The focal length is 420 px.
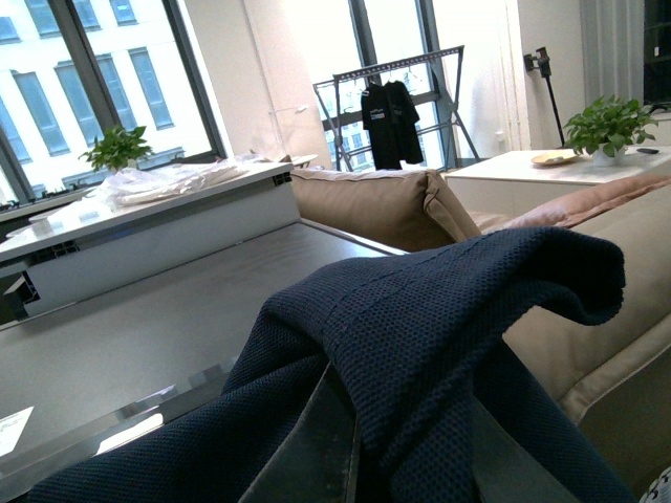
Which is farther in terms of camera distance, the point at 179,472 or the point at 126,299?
the point at 126,299

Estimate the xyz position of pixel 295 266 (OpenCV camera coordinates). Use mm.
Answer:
(-54, 12, 566)

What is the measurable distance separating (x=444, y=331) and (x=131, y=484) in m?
0.069

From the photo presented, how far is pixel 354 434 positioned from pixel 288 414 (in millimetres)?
34

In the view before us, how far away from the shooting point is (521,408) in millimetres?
95

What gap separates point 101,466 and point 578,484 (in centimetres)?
10.3

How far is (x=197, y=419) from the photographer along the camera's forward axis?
9.1cm

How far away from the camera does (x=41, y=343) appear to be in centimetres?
53.3

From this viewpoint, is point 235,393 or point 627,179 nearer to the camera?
point 235,393

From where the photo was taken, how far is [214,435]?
89mm

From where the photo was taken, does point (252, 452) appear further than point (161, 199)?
No

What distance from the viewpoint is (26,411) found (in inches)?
14.35

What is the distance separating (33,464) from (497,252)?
1.141 feet

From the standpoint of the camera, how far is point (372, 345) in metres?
0.068

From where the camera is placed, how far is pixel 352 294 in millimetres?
83

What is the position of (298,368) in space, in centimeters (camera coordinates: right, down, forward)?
(-0.8, 2.5, 9.6)

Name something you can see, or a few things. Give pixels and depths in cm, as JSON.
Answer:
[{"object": "sofa", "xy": [388, 204], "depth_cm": 79.2}]

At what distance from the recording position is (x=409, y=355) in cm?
6.5
